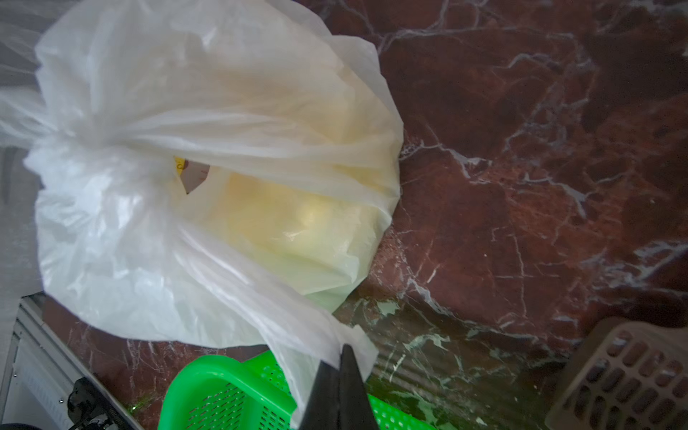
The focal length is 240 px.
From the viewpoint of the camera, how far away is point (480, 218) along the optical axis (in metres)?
0.217

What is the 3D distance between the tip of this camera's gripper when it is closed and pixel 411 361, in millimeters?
178

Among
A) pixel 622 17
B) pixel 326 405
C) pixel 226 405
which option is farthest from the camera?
pixel 226 405

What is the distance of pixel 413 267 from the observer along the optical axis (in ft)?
0.771

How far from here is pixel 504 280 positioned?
0.211 m

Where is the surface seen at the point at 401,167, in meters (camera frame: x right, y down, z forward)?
(0.065, -0.045, 0.238)

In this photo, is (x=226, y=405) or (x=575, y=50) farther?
(x=226, y=405)

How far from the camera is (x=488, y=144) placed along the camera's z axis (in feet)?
0.703

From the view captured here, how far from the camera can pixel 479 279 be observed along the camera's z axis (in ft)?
0.712

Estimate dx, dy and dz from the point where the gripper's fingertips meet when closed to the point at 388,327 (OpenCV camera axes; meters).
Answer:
(0.053, 0.054, 0.148)

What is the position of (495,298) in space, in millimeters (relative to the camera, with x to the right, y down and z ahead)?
(141, 68, 213)

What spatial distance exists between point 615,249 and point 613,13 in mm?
170

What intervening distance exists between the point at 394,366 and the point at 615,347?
0.570ft

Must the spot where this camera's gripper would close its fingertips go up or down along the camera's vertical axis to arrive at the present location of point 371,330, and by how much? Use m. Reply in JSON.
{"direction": "down", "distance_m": 0.058}

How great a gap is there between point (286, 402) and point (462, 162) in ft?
0.761

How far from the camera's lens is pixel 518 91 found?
8.14 inches

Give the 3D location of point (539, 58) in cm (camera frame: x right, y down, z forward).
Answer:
(17.0, -12.4, 20.2)

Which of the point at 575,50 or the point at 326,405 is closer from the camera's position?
the point at 326,405

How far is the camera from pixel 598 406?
18.8 centimetres

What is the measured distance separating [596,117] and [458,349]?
211mm

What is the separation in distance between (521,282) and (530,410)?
10.2 cm

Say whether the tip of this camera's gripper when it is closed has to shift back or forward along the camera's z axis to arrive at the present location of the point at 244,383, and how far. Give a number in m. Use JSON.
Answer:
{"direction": "forward", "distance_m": 0.086}

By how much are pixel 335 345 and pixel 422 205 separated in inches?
6.89

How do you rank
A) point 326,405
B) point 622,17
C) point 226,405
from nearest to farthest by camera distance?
point 326,405 → point 622,17 → point 226,405

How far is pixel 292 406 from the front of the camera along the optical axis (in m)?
0.169

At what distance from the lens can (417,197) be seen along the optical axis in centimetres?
23.4
